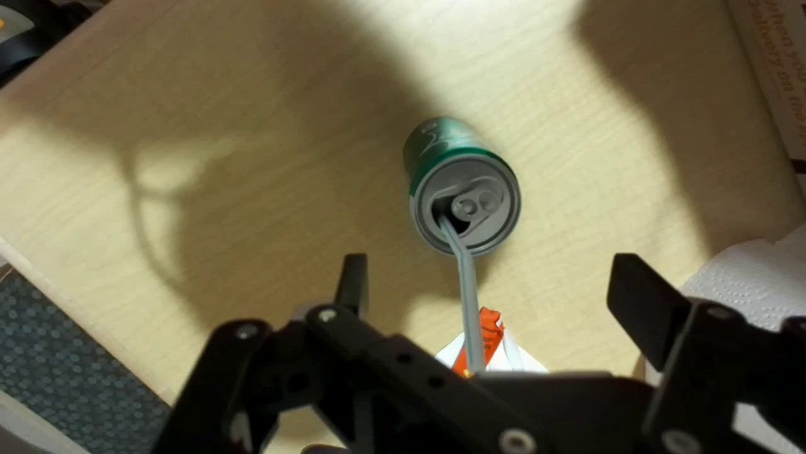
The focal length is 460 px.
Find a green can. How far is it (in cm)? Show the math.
Location: (463, 188)
Edge pixels: (409, 192), (516, 179)
Size in the image = √((516 - 409)² + (192 - 179)²) = 108 px
True size ≈ 5.2 cm
Distance = focal length × true size / size in the image = 460 × 5.2 / 108 = 22.1 cm
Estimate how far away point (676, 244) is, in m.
0.356
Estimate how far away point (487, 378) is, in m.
0.096
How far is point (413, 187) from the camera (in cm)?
22.9
